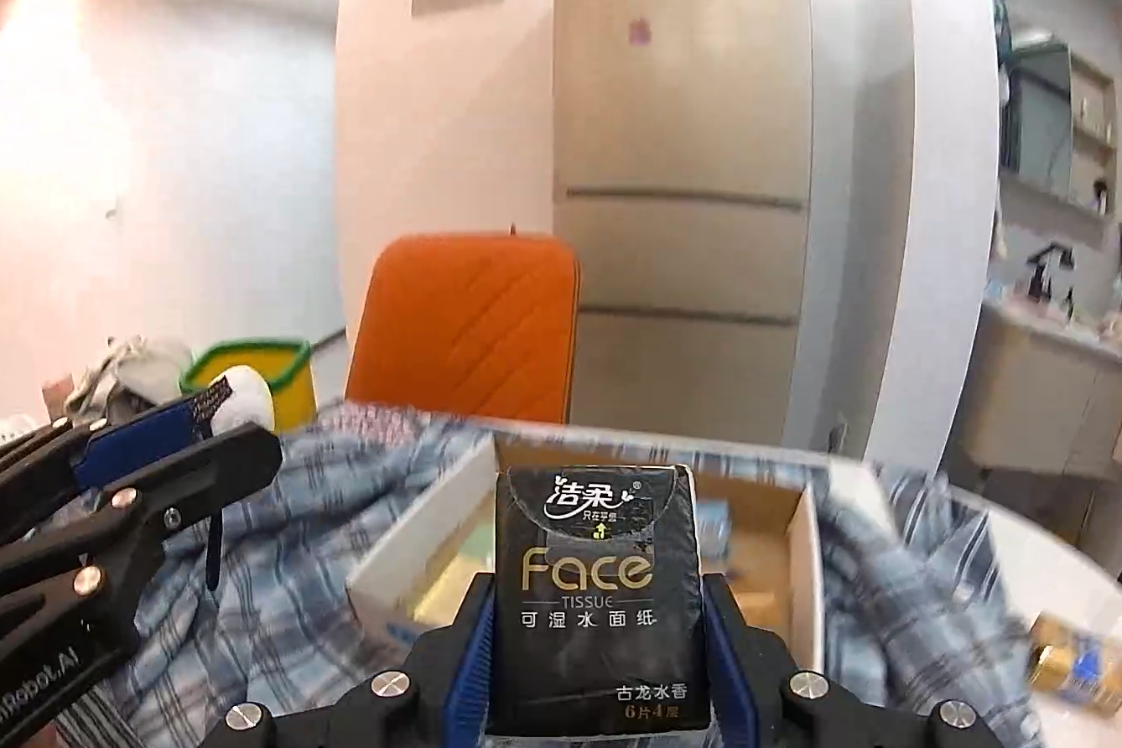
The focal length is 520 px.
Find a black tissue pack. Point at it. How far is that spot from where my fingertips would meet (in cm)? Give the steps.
Where the fingertips would meet: pixel (602, 594), depth ~ 12.9 cm
Black tissue pack: pixel (597, 630), depth ~ 10.3 cm
Ahead = object depth - fingertip depth = 10.3 - 12.9 = -2.6 cm
Right of the fingertips ~ -0.1 cm
Down from the fingertips ~ 0.0 cm
Total distance = sqrt(ahead**2 + right**2 + down**2) = sqrt((-2.6)**2 + (-0.1)**2 + 0.0**2) = 2.6 cm
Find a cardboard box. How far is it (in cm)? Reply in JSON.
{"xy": [406, 589], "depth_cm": 29.3}
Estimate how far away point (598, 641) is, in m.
0.10
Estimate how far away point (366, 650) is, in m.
0.25
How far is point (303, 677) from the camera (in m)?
0.23
